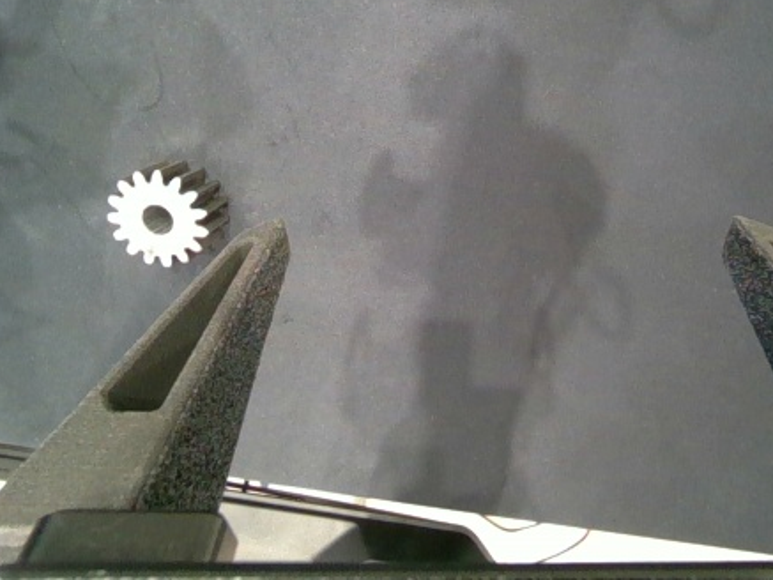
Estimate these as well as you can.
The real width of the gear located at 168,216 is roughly 2.1 in.
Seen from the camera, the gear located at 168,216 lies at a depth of 11.8 in.
